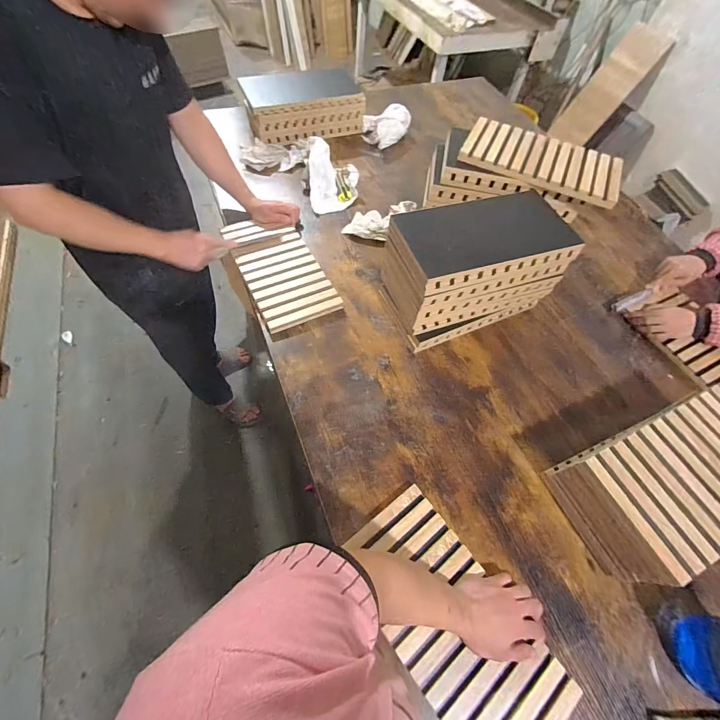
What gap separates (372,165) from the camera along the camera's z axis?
1.151 metres

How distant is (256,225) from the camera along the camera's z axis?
0.961 metres

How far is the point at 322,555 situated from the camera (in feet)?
0.998

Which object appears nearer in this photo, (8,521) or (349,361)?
(349,361)

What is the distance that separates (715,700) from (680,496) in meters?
0.295

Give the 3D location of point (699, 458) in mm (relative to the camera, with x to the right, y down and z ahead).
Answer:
(552, 160, 570)

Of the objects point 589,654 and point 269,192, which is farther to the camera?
point 269,192

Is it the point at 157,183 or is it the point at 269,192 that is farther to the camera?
the point at 269,192

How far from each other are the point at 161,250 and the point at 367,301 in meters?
0.478

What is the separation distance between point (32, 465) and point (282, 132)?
156.8cm

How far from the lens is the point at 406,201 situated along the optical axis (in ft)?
3.446

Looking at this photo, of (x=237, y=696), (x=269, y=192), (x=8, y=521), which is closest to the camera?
(x=237, y=696)

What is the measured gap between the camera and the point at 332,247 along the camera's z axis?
3.170ft

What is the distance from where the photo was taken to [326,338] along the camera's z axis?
81.7 centimetres

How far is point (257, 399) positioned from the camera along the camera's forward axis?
1.662m

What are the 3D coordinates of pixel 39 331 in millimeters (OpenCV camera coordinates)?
(-1486, -131, 1625)

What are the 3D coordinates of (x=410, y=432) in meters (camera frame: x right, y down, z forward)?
(0.103, 0.148, 0.713)

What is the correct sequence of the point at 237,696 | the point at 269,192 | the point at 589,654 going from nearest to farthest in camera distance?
the point at 237,696, the point at 589,654, the point at 269,192

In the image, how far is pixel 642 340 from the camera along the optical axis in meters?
0.870

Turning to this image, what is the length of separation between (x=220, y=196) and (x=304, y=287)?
0.430 metres

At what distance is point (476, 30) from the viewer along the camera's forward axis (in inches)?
79.29

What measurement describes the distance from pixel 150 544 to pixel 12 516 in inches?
17.73

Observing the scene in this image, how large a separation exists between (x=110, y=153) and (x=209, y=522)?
4.314 ft
